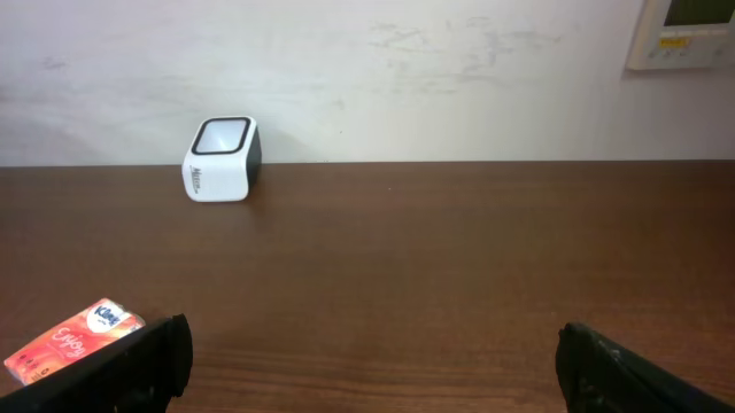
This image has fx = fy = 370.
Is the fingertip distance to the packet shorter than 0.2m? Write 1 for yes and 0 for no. 0
